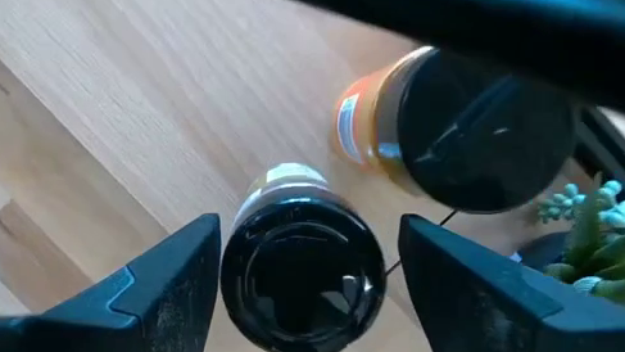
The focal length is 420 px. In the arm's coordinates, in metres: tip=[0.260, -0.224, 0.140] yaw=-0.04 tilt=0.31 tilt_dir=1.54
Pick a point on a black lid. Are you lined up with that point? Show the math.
Black lid: pixel (487, 138)
Spot straight below the gripper: (313, 230)
Error right in the picture ≈ 0.041 m
Error up in the picture ≈ 0.025 m
Picture right, in the arm's axes = (cos(yaw), sin(yaw)) = (cos(-0.04), sin(-0.04)) = (0.999, -0.040)
Picture up, in the arm's axes = (-sin(yaw), cos(yaw)) = (0.040, 0.999)
Move = error right × picture right + error up × picture up = 0.041 × (0.999, -0.040) + 0.025 × (0.040, 0.999) = (0.042, 0.023) m
Target = tip + move = (0.260, -0.224) + (0.042, 0.023) = (0.302, -0.201) m
Length of the move = √(0.042² + 0.023²) = 0.048 m
Lined up (within 0.02 m)? 0.048 ≥ 0.02, so no
